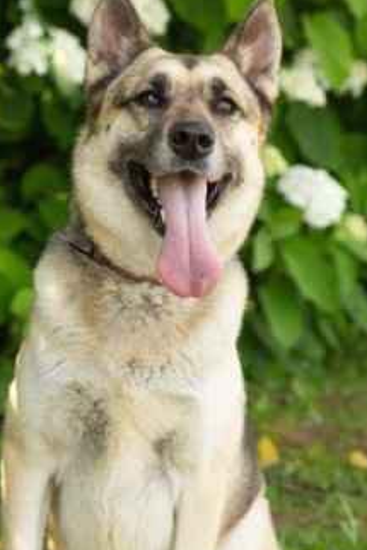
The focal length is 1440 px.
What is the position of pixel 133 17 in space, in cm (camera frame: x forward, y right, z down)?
(345, -12, -62)

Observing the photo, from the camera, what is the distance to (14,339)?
5.28 meters

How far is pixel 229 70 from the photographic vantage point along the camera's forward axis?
11.3ft

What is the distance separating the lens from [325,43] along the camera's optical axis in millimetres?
5537

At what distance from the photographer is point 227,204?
330cm

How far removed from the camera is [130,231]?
10.5 ft

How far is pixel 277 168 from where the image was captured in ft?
17.7

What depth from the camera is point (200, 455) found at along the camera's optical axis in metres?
3.09

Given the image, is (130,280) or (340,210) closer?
(130,280)

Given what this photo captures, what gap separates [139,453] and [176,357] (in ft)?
0.71

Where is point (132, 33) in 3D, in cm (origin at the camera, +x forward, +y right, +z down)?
(348, -12, -59)

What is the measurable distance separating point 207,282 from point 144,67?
0.57 metres

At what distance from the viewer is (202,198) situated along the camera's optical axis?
10.5 feet

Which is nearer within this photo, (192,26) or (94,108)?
(94,108)

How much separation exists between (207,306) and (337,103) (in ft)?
10.2

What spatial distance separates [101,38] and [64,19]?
6.09 feet

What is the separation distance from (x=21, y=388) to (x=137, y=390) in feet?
0.83

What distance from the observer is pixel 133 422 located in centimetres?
307

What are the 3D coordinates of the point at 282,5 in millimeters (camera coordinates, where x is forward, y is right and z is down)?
(5439, 378, -1023)

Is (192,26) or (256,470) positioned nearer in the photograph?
(256,470)

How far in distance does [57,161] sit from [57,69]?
1.93 ft
